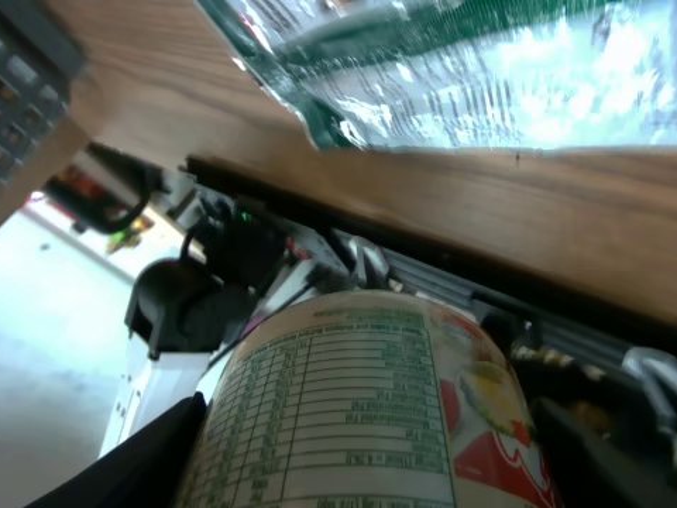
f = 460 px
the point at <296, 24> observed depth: 7 in
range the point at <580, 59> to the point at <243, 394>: 5 in
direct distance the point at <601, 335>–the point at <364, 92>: 7 in
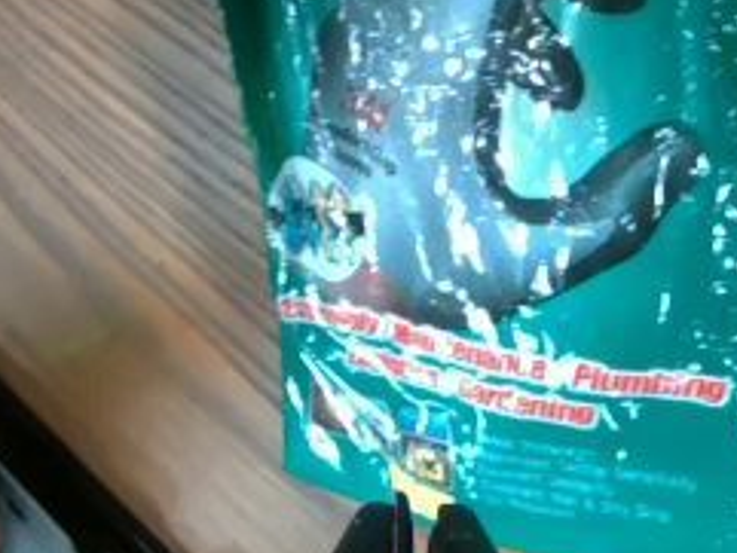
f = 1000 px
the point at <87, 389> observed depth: 16 in
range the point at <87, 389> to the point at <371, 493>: 7 in
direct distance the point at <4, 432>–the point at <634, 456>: 12 in
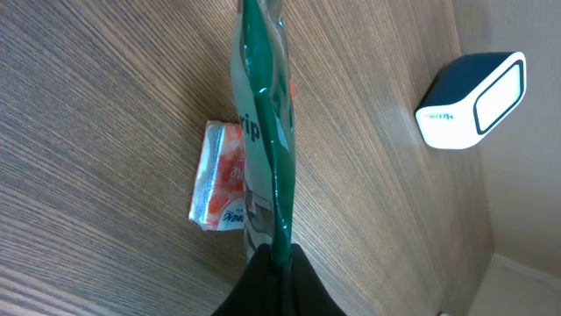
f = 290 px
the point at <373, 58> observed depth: 12 in
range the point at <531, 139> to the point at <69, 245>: 26 in
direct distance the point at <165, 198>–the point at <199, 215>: 1 in
